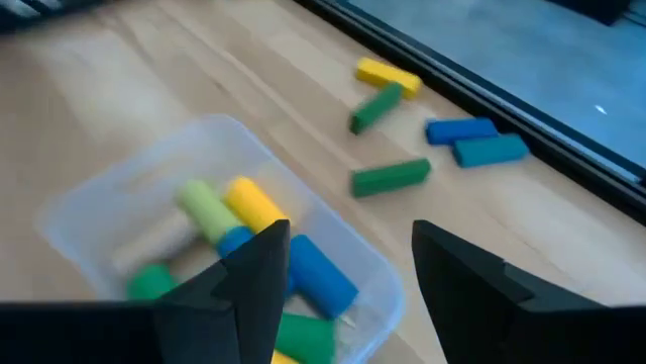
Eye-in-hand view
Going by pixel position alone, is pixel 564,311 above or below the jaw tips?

below

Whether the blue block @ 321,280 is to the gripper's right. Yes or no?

no

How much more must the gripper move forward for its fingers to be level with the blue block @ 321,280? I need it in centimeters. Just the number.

10.0

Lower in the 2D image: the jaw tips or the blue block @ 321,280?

the blue block @ 321,280

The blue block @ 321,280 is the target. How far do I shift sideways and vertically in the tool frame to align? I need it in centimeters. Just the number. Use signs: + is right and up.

-1.3, -9.1

